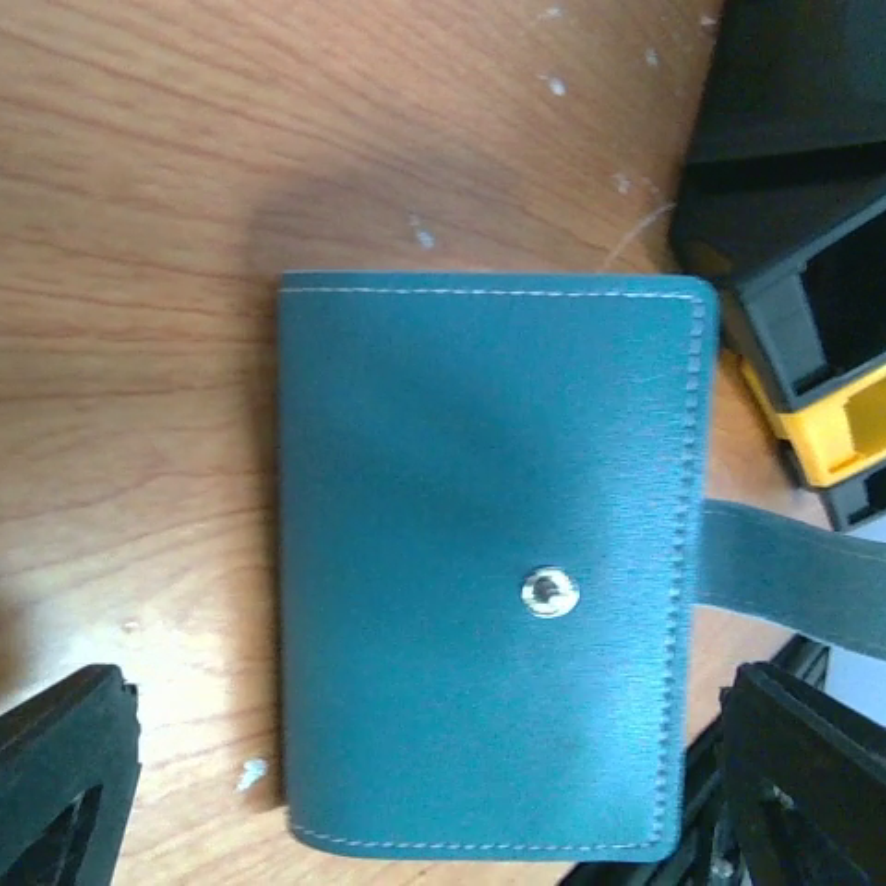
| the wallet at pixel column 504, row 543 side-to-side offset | 1.3 cm right. |
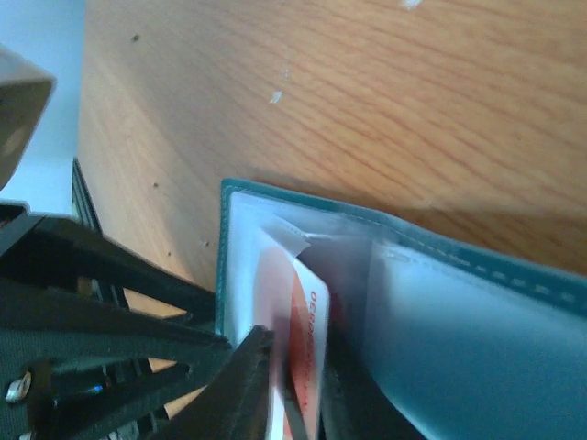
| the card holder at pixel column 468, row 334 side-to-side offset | 3.4 cm right. |
